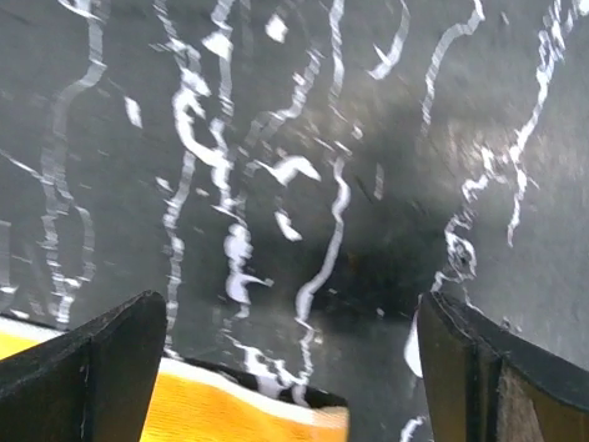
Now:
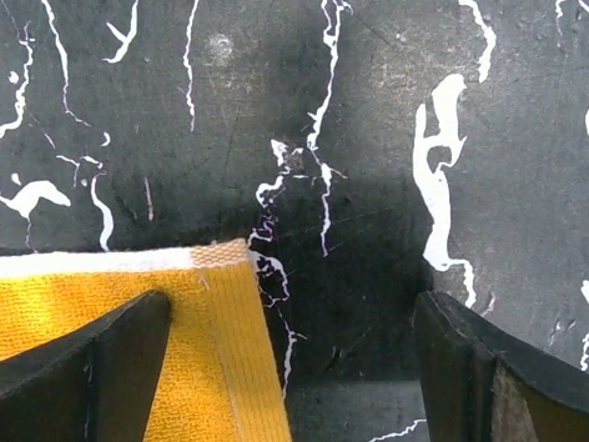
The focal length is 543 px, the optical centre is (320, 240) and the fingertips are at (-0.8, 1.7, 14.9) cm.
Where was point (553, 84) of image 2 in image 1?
out of view
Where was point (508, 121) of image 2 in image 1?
out of view
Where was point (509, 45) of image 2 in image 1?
out of view
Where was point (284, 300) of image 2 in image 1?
[470, 278]
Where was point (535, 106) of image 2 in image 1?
out of view
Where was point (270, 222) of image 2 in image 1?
[470, 214]
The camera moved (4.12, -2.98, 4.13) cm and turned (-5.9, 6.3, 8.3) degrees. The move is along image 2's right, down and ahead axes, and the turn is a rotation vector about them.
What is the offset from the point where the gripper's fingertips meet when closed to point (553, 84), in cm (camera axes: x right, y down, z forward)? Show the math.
In image 1: out of view, so can't triangulate
Depth ≈ 13.8 cm
Right of the camera = (x - centre x) × depth / focal length = (553 - 320) × 13.8 / 543 = 5.9 cm
Down from the camera = (y - centre y) × depth / focal length = (84 - 240) × 13.8 / 543 = -4.0 cm
From the fingertips = (right, down, depth) - fingertips = (5.9, -4.0, 13.8) - (-0.8, 1.7, 14.9) = (6.7, -5.7, -1.1) cm
Would the fingertips close on that exact spot? no
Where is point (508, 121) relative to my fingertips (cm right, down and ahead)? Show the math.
In image 1: out of view, so can't triangulate
Depth ≈ 14.1 cm
Right of the camera = (x - centre x) × depth / focal length = (508 - 320) × 14.1 / 543 = 4.9 cm
Down from the camera = (y - centre y) × depth / focal length = (121 - 240) × 14.1 / 543 = -3.1 cm
From the fingertips = (right, down, depth) - fingertips = (4.9, -3.1, 14.1) - (-0.8, 1.7, 14.9) = (5.7, -4.8, -0.8) cm
Would the fingertips close on that exact spot? no
